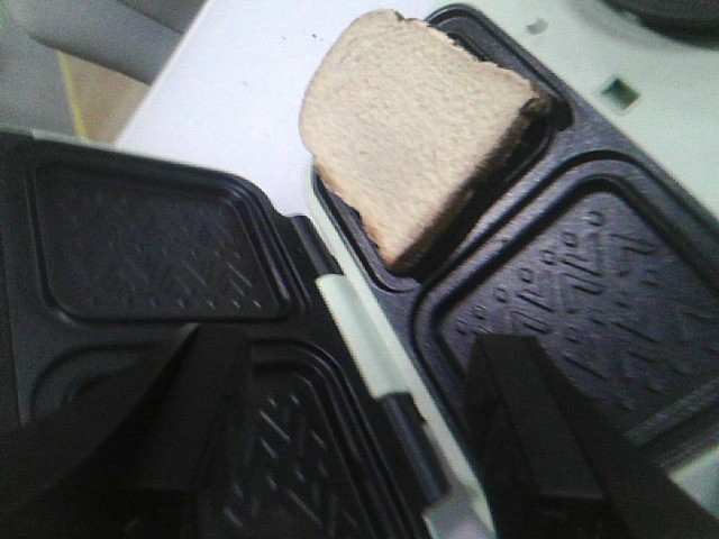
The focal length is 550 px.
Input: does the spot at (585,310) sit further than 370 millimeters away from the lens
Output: nope
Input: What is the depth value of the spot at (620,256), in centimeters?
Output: 23.1
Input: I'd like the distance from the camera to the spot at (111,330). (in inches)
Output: 8.4
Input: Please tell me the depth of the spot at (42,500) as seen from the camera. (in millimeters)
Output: 61
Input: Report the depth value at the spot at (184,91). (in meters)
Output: 0.588
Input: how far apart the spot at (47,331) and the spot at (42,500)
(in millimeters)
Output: 158
